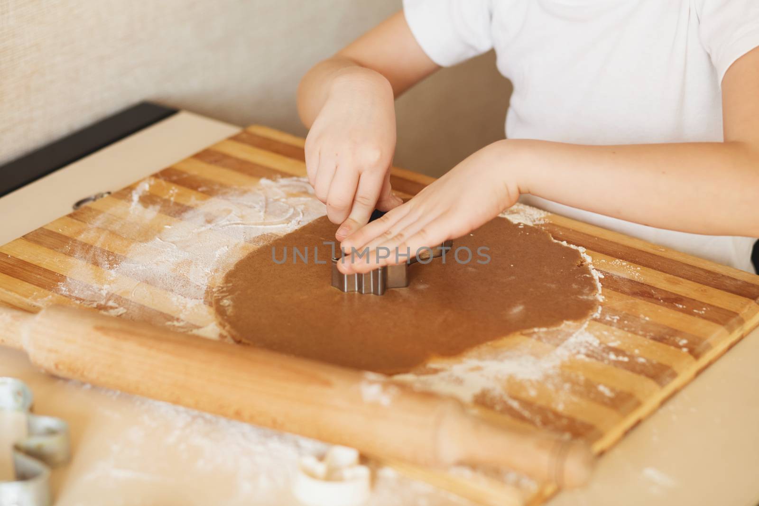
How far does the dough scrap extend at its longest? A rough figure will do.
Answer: 29 cm.
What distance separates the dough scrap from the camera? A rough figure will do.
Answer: 87 cm.
